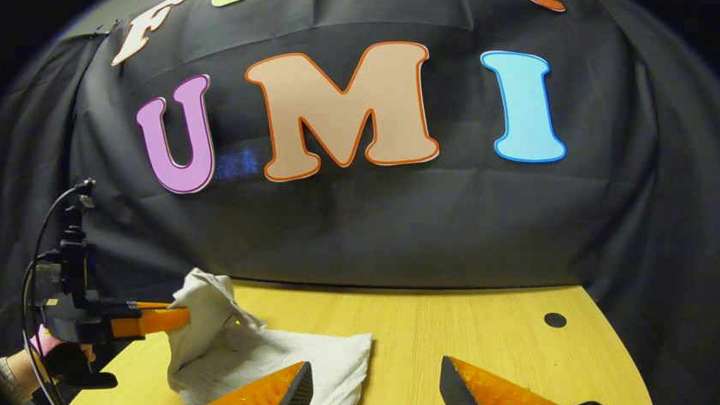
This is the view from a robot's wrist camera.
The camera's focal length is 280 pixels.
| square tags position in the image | Can't see any square tags |
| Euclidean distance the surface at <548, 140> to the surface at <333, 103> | 443 mm |
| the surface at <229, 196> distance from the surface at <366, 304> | 446 mm |
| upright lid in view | False |
